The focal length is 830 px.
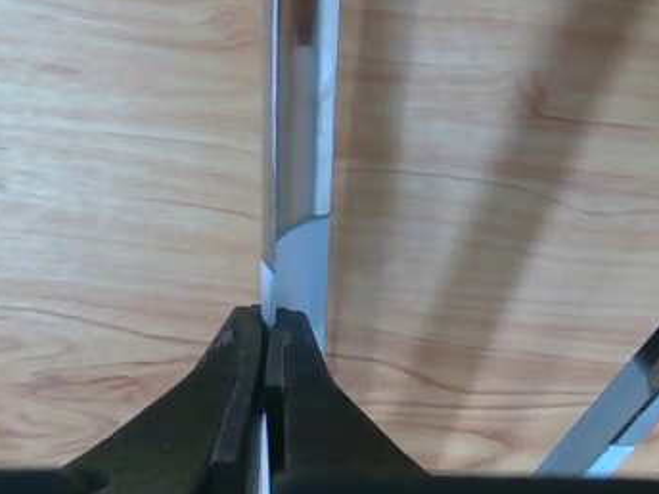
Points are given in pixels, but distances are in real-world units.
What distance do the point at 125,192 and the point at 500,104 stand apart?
0.231 ft

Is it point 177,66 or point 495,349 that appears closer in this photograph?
point 177,66

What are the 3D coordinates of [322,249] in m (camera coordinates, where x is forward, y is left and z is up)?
(0.151, 0.001, 0.000)

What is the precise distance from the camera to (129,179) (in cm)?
15.1

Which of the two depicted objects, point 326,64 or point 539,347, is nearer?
point 326,64

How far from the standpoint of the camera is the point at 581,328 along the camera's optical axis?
0.170 m

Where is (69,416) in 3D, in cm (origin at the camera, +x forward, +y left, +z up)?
(17.6, 5.6, -3.6)

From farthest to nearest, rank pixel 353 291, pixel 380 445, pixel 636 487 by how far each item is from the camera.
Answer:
pixel 353 291 > pixel 380 445 > pixel 636 487

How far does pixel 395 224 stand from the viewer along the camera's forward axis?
0.517ft

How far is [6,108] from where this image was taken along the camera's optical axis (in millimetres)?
144

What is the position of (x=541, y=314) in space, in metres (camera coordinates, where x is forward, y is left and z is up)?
(0.168, -0.043, -0.014)

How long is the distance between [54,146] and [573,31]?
94 millimetres

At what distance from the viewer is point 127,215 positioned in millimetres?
155

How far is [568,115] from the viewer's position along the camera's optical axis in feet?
0.487

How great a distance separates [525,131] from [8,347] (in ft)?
0.365

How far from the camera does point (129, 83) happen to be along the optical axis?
0.468 feet

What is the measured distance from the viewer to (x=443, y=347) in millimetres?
171

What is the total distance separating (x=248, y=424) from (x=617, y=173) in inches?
3.73

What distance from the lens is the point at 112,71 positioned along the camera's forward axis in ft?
0.464

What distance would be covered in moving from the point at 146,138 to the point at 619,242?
9.2 cm

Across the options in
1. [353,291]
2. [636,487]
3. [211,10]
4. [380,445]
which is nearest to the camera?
[636,487]

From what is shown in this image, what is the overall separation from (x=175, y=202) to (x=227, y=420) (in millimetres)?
71
